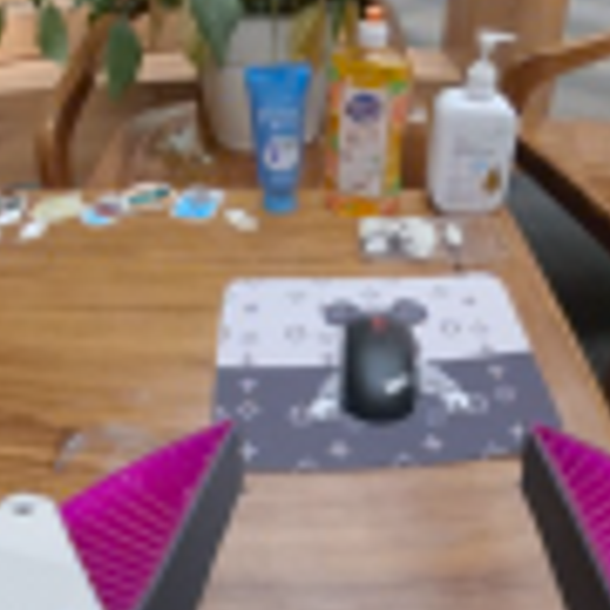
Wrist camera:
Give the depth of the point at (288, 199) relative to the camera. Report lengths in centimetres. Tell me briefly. In this image, the depth of the point at (288, 199) is roughly 63.9 centimetres.
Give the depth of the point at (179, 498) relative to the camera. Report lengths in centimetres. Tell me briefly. In this image, the depth of the point at (179, 498) is roughly 13.0 centimetres.
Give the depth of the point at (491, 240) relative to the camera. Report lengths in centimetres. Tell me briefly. In this image, the depth of the point at (491, 240) is roughly 59.1 centimetres.
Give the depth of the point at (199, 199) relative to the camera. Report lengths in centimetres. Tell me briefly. In this image, the depth of the point at (199, 199) is roughly 66.3 centimetres.
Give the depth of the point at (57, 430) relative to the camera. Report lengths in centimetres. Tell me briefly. In this image, the depth of the point at (57, 430) is roughly 41.4 centimetres.
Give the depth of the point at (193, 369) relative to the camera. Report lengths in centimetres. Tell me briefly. In this image, the depth of the point at (193, 369) is roughly 46.8 centimetres.
